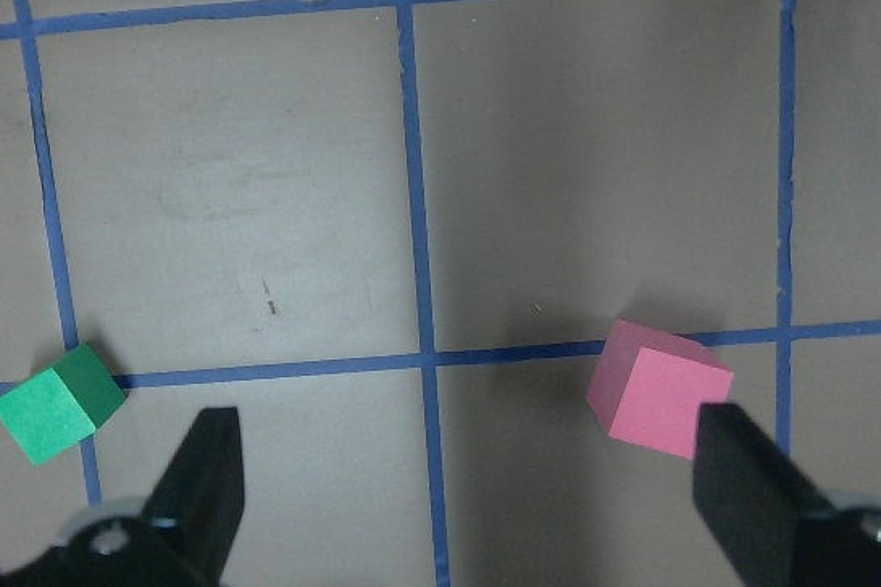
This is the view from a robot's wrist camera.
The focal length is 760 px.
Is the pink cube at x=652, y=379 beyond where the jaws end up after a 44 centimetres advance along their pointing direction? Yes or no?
no
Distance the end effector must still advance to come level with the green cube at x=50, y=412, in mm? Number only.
274
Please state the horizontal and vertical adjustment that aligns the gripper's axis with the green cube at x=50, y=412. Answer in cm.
23.8 left, 12.8 down
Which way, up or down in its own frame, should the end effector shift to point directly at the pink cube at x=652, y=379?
down
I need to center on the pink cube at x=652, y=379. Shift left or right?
right
